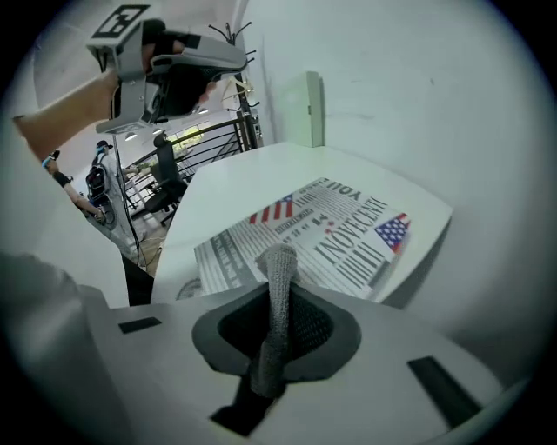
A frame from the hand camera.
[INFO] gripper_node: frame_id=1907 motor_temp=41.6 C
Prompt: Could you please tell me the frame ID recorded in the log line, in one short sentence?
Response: The frame ID recorded in the log line is 1907.

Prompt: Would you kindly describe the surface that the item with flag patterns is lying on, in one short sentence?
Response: It is lying on a smooth white tabletop next to a pale wall.

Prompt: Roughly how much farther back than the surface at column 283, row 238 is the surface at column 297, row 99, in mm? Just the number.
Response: 302

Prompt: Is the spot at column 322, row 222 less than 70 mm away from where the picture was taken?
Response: No

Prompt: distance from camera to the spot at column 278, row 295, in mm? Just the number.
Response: 90

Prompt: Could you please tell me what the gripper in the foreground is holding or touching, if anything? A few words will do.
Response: Possibly a grey, fabric-like item

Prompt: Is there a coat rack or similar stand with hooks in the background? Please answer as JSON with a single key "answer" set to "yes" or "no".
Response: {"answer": "yes"}

